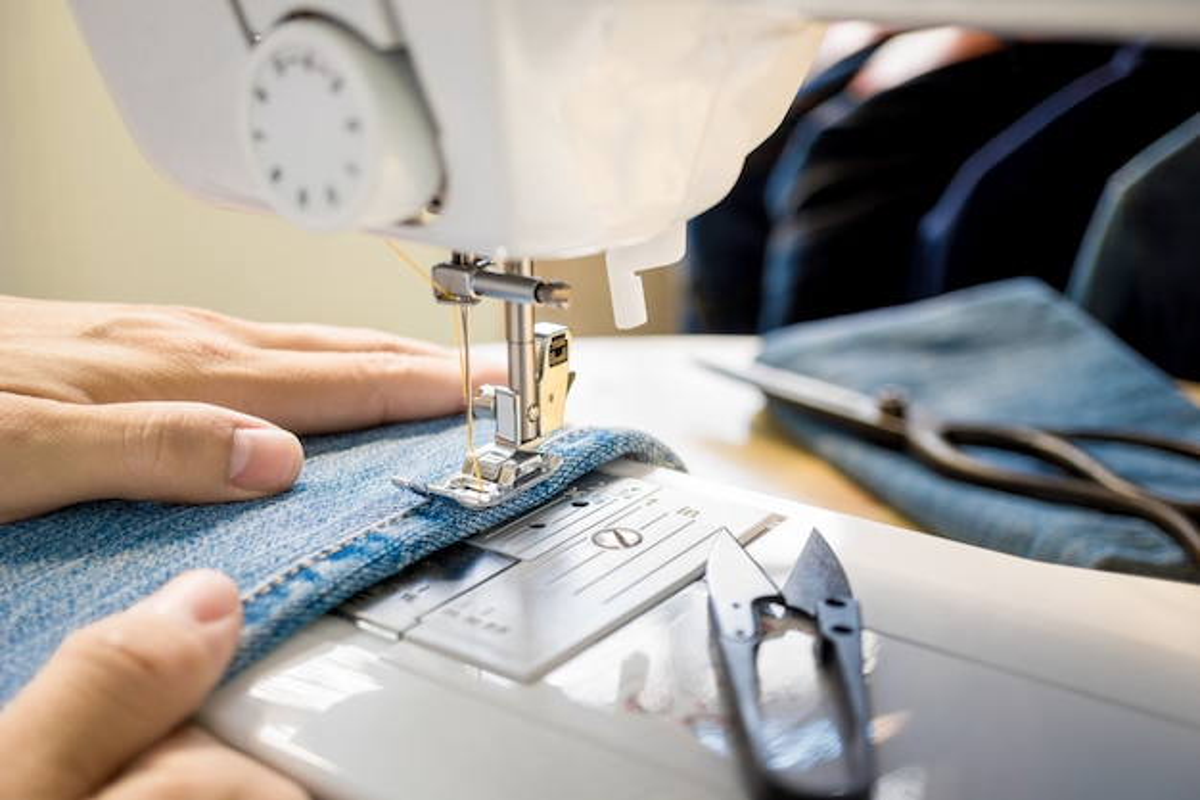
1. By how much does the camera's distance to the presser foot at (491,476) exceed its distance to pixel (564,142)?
roughly 58 mm
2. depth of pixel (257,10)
roughly 330 mm
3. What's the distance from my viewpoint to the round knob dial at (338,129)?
roughly 312 mm
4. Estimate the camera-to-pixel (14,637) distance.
roughly 333 mm
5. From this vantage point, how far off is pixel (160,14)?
roughly 352 mm
